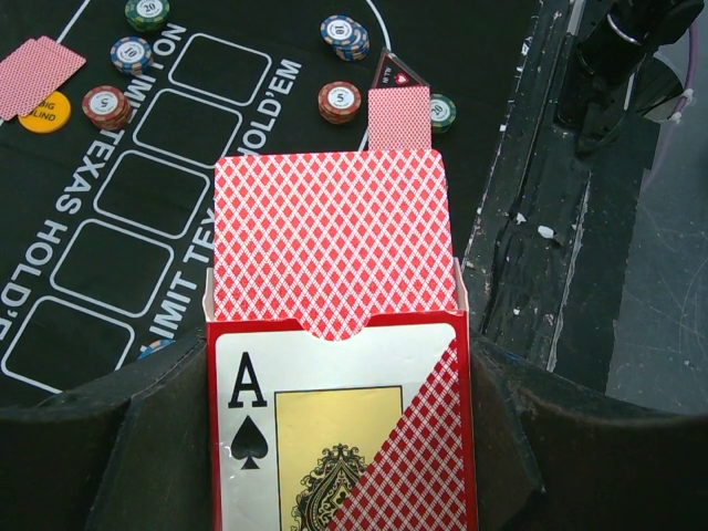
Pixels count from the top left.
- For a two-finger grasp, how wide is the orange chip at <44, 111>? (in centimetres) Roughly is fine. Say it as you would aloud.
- five centimetres
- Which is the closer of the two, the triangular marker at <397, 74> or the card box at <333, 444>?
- the card box
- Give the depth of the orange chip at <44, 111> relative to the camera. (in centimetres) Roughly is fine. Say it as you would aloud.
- forty-three centimetres
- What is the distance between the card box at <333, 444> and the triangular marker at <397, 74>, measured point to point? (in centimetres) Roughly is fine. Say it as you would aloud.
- forty-five centimetres
